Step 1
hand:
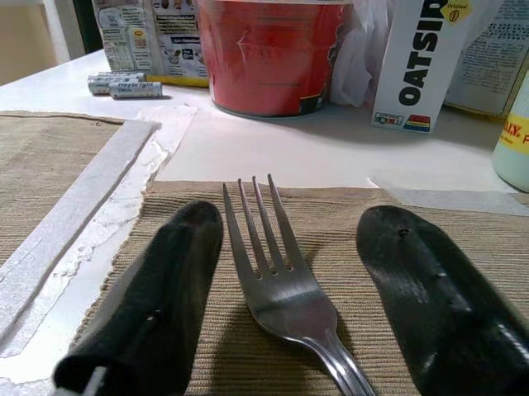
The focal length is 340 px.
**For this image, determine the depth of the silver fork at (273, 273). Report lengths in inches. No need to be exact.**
5 inches

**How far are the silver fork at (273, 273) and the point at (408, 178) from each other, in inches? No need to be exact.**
4 inches

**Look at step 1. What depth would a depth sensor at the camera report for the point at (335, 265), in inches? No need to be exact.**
5 inches

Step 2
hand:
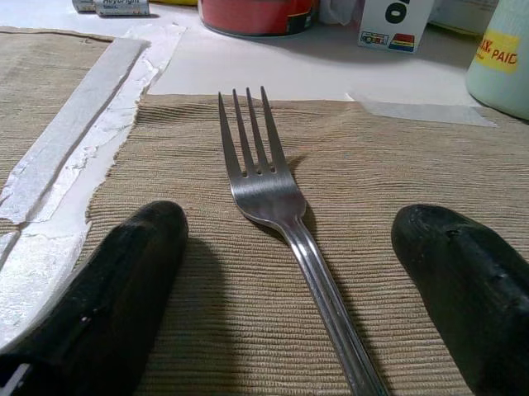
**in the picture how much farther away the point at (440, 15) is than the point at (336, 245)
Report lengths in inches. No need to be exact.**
7 inches

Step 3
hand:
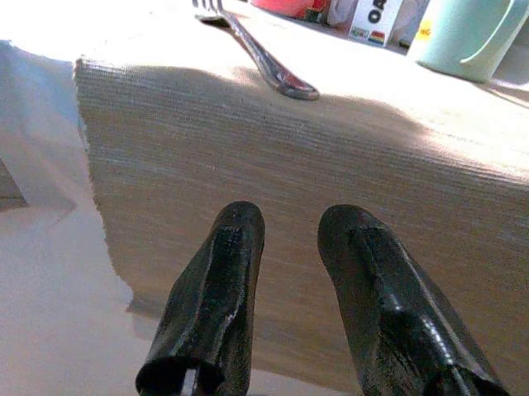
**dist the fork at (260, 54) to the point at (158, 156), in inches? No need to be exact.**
3 inches

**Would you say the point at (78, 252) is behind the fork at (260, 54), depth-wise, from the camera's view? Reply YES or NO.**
YES

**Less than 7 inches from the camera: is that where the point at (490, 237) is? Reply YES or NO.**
YES

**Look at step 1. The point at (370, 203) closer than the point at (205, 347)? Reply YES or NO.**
NO

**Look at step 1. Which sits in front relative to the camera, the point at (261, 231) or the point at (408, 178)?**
the point at (261, 231)

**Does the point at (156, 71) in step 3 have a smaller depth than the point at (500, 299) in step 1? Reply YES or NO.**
NO

